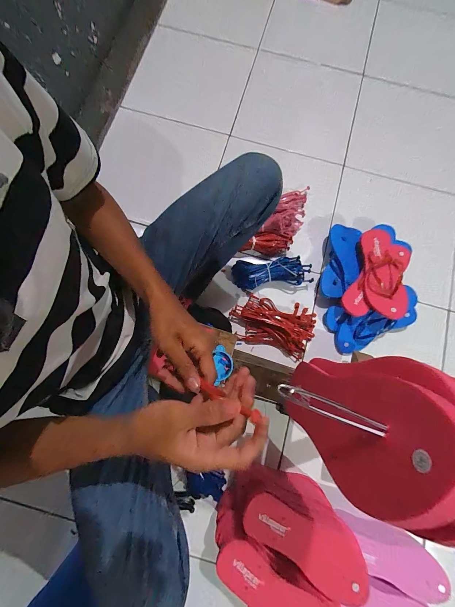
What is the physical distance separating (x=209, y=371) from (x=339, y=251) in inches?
23.38

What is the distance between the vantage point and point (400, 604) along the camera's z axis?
0.51 m

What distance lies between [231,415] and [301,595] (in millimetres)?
464

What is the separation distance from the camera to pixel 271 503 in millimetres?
467

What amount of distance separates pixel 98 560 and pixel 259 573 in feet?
0.95

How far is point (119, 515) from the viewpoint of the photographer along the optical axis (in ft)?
1.13

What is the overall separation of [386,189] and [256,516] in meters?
1.03

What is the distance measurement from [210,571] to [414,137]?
161.7 centimetres

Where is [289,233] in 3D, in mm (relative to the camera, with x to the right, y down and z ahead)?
(177, -201, 710)

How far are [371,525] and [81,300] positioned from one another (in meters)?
0.80

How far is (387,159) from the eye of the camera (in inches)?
44.20

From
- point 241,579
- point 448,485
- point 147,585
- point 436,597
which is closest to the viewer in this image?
point 448,485

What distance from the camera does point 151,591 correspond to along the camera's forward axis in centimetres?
30.7

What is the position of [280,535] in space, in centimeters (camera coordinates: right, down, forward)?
(9.5, 41.5, 44.4)

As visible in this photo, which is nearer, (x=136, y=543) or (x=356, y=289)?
(x=136, y=543)

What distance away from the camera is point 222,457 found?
0.735 feet

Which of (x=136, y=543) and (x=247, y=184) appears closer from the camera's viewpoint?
(x=136, y=543)

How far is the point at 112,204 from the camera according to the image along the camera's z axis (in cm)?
37.7

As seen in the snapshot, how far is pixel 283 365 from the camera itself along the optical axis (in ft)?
2.15

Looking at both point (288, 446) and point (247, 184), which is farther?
point (288, 446)

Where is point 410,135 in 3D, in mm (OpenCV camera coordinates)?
(750, -688, 1015)

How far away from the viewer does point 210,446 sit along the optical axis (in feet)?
0.77

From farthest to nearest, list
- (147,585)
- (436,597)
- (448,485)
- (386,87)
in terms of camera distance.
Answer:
(386,87) > (436,597) > (147,585) > (448,485)
